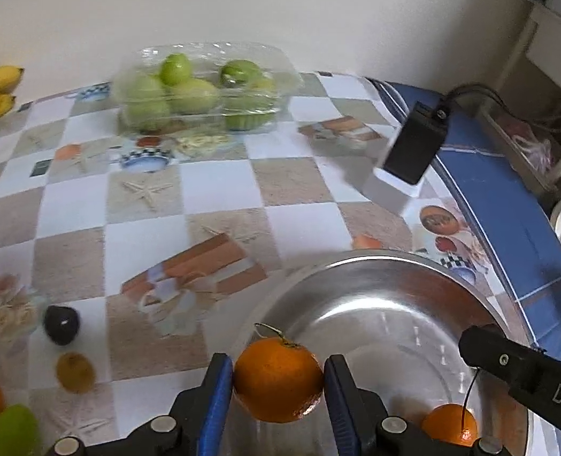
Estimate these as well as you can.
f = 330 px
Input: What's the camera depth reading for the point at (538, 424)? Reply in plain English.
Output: About 19.0 centimeters from the camera.
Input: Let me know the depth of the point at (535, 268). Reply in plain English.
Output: The depth is 30.7 centimeters.
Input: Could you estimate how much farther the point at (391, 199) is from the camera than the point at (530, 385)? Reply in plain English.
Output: Something like 22.0 centimeters.
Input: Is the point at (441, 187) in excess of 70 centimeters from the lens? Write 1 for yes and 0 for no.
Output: 0
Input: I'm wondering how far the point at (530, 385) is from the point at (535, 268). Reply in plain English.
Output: Looks like 32.1 centimeters.
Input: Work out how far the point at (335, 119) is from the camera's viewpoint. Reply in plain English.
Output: I'd estimate 38.1 centimeters.
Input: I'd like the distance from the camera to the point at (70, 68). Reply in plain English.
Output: Roughly 33.9 centimeters from the viewpoint.
